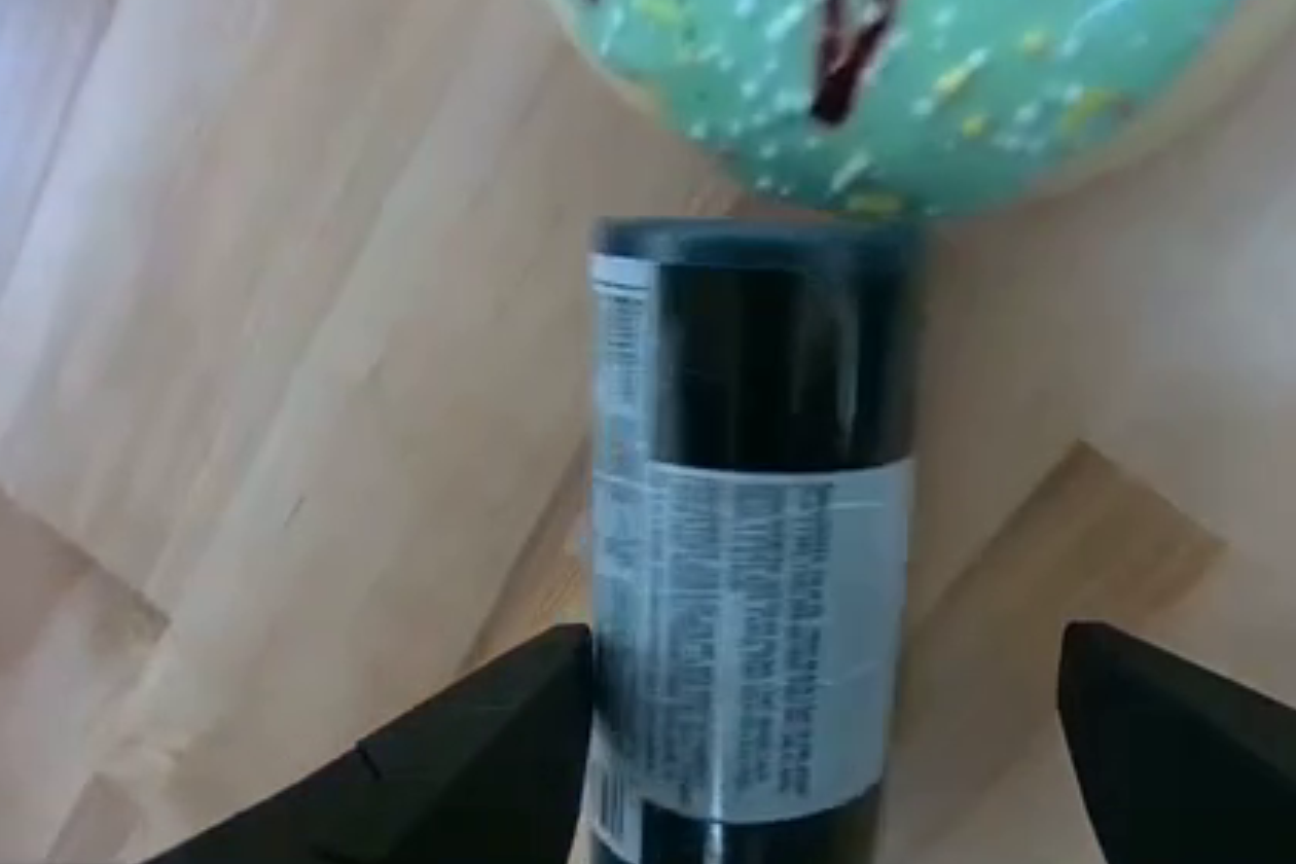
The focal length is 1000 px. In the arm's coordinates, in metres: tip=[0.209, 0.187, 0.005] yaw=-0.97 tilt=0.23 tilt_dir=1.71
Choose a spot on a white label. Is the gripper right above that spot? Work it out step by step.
White label: at (745, 563)
Where the gripper would land: (835, 658)
Gap right in the picture ≈ -0.008 m
Gap up in the picture ≈ 0.014 m
Picture right, in the arm's axes = (cos(yaw), sin(yaw)) = (cos(-0.97), sin(-0.97)) = (0.565, -0.825)
Picture up, in the arm's axes = (-sin(yaw), cos(yaw)) = (0.825, 0.565)
Move = gap right × picture right + gap up × picture up = -0.008 × (0.565, -0.825) + 0.014 × (0.825, 0.565) = (0.007, 0.015) m
New position = tip + move = (0.209, 0.187) + (0.007, 0.015) = (0.216, 0.202) m
Distance to move = √(0.007² + 0.015²) = 0.017 m
Lined up (within 0.02 m)? 0.017 < 0.02, so yes
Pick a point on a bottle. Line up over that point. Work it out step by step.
Bottle: at (757, 316)
Where the gripper would land: (835, 658)
Gap right in the picture ≈ -0.007 m
Gap up in the picture ≈ 0.038 m
Picture right, in the arm's axes = (cos(yaw), sin(yaw)) = (cos(-0.97), sin(-0.97)) = (0.565, -0.825)
Picture up, in the arm's axes = (-sin(yaw), cos(yaw)) = (0.825, 0.565)
Move = gap right × picture right + gap up × picture up = -0.007 × (0.565, -0.825) + 0.038 × (0.825, 0.565) = (0.027, 0.027) m
New position = tip + move = (0.209, 0.187) + (0.027, 0.027) = (0.236, 0.214) m
Distance to move = √(0.027² + 0.027²) = 0.038 m
Lined up before the move (within 0.02 m)? 0.038 ≥ 0.02, so no
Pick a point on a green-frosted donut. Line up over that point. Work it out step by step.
Green-frosted donut: at (902, 63)
Where the gripper would land: (835, 658)
Gap right in the picture ≈ 0.005 m
Gap up in the picture ≈ 0.059 m
Picture right, in the arm's axes = (cos(yaw), sin(yaw)) = (cos(-0.97), sin(-0.97)) = (0.565, -0.825)
Picture up, in the arm's axes = (-sin(yaw), cos(yaw)) = (0.825, 0.565)
Move = gap right × picture right + gap up × picture up = 0.005 × (0.565, -0.825) + 0.059 × (0.825, 0.565) = (0.051, 0.029) m
New position = tip + move = (0.209, 0.187) + (0.051, 0.029) = (0.260, 0.216) m
Distance to move = √(0.051² + 0.029²) = 0.059 m
Lined up before the move (within 0.02 m)? 0.059 ≥ 0.02, so no
